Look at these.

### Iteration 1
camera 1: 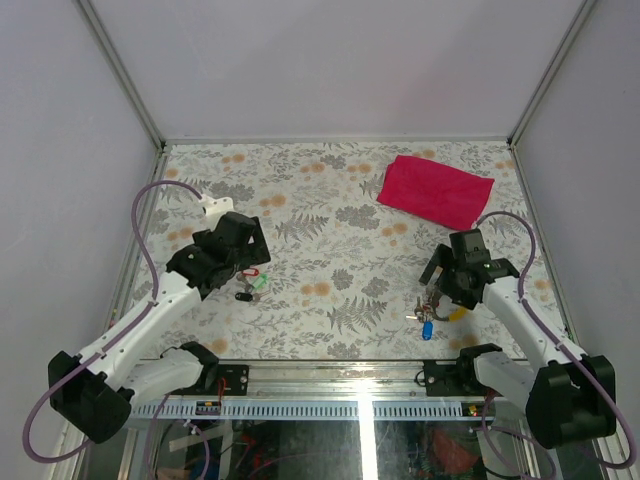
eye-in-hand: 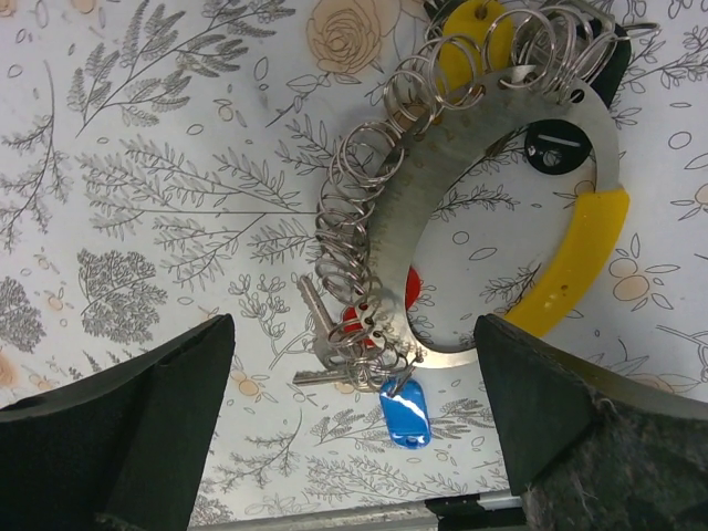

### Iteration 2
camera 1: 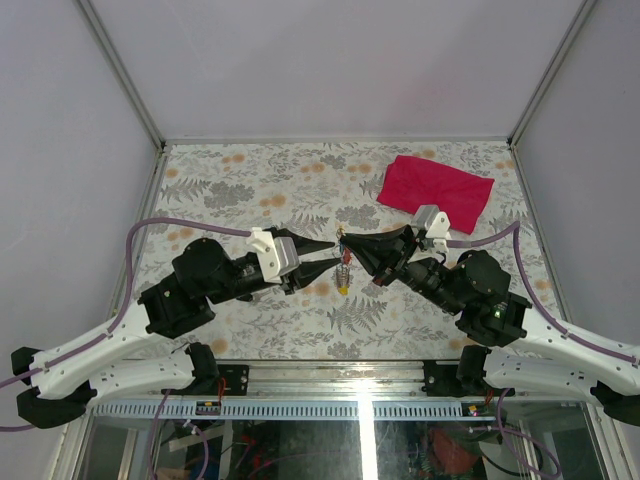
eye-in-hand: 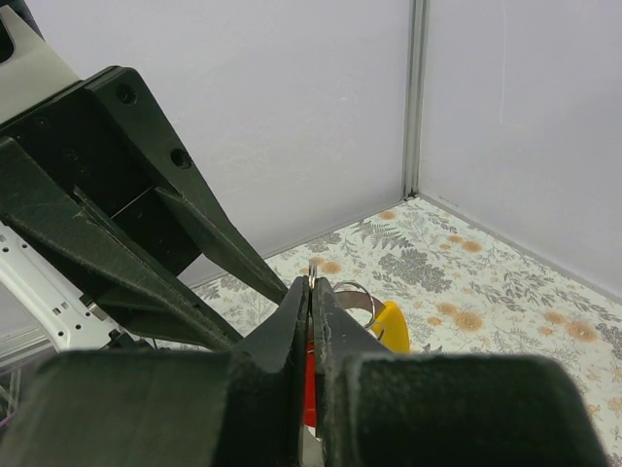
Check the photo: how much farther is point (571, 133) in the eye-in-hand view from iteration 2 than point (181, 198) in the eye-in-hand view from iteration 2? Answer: ~18.9 in
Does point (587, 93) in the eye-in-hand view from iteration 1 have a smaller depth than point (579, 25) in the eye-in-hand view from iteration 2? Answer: Yes
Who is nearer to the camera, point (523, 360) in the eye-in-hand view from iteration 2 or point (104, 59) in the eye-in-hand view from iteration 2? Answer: Point (523, 360) in the eye-in-hand view from iteration 2
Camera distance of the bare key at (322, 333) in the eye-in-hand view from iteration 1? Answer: ~8.4 in
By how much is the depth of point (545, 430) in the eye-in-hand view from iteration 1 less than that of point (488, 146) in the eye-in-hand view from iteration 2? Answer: 27.5 in
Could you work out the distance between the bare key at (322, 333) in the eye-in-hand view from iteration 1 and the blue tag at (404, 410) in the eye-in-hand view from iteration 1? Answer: ~2.3 in
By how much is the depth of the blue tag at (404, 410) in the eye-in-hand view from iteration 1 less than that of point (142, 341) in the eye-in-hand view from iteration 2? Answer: 10.2 in
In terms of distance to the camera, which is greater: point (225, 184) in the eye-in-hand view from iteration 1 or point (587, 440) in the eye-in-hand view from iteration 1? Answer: Point (225, 184) in the eye-in-hand view from iteration 1
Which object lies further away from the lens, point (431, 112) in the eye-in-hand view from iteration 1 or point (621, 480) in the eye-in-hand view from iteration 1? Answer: Point (431, 112) in the eye-in-hand view from iteration 1
